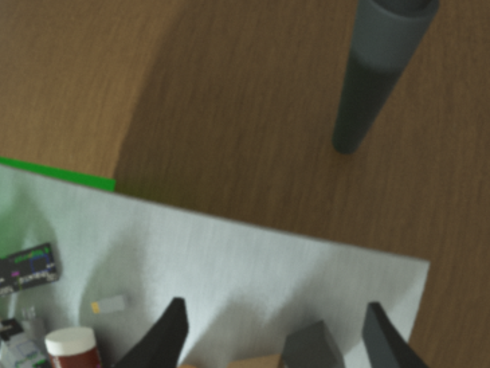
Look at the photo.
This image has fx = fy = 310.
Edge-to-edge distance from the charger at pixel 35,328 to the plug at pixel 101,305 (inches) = 4
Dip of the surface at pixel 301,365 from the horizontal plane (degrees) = 0
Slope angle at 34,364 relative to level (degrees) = 90
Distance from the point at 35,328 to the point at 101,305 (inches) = 5
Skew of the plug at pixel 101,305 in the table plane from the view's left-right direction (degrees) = 16
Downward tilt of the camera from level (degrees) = 76
